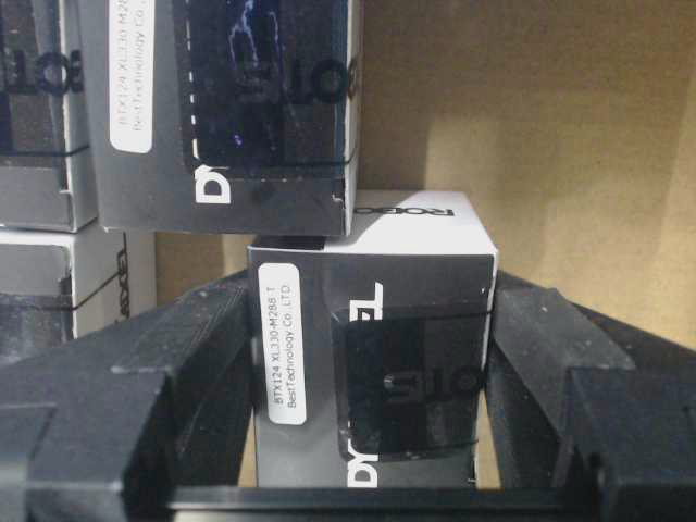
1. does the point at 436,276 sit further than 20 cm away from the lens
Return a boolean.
False
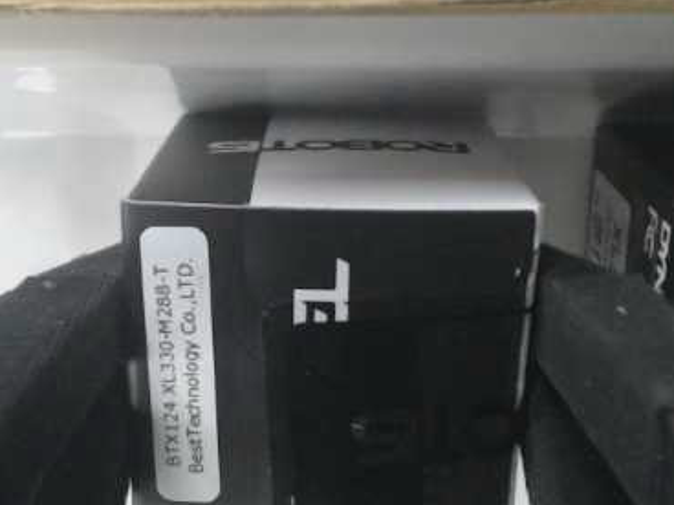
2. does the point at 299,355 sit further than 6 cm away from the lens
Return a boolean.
True
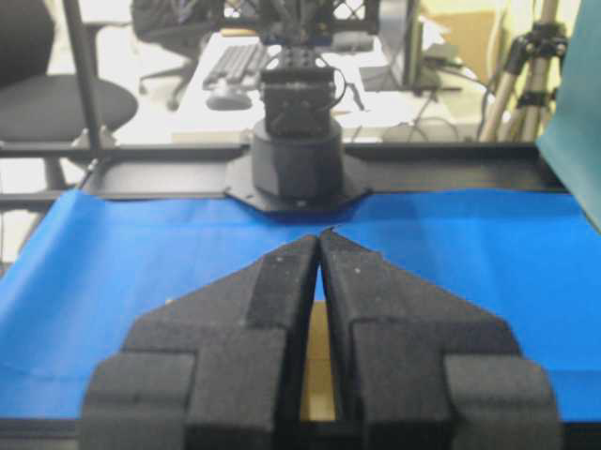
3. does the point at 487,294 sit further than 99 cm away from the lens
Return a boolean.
False
